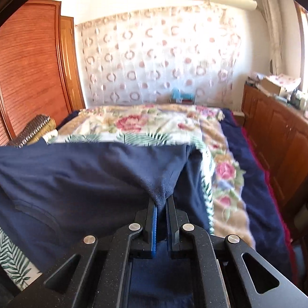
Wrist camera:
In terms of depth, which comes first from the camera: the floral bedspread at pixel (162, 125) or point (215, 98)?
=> Pretty sure it's the floral bedspread at pixel (162, 125).
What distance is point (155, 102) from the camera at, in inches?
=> I'd estimate 77.2 inches.
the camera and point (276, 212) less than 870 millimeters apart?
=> yes
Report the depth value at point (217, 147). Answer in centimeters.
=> That's 80.3 centimeters.
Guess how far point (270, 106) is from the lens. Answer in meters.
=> About 1.031 meters from the camera.
